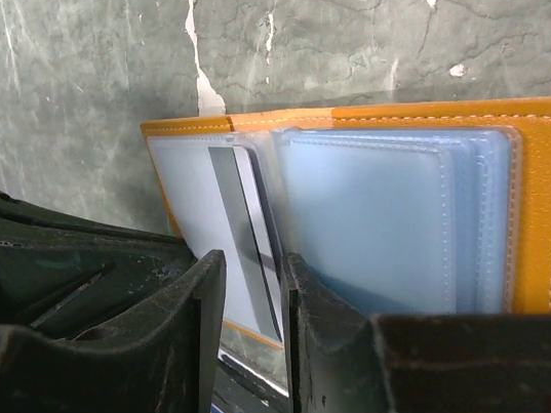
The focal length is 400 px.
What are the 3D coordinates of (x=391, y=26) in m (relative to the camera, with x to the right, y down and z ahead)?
(0.028, -0.044, 0.099)

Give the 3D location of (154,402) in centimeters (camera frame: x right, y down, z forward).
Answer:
(-1.8, 3.0, 6.0)

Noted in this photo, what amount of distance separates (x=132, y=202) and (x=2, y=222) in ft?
0.267

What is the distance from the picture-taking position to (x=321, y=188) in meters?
0.115

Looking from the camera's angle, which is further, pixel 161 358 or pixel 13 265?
pixel 13 265

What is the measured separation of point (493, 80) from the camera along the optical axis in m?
0.089

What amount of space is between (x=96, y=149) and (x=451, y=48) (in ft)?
0.647

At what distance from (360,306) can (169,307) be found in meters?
0.057

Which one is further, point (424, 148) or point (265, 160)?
point (265, 160)

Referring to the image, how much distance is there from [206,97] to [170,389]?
110 millimetres

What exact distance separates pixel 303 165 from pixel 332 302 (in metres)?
0.042

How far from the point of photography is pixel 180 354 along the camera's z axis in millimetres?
76

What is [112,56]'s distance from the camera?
0.601 ft

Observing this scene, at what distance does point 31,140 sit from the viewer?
0.976ft

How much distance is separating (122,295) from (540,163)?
0.523 ft

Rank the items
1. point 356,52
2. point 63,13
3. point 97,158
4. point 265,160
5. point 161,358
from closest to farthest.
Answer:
point 161,358, point 356,52, point 265,160, point 63,13, point 97,158

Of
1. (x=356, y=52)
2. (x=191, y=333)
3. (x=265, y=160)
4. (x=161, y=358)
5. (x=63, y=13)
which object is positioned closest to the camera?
(x=161, y=358)

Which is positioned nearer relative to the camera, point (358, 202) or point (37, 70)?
point (358, 202)

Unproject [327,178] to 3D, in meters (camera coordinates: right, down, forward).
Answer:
(0.014, -0.008, 0.112)

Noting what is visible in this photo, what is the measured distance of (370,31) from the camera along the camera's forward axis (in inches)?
4.02

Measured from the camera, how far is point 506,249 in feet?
0.290

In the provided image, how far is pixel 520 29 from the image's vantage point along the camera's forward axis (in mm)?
82

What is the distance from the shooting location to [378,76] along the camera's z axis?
10.6 cm
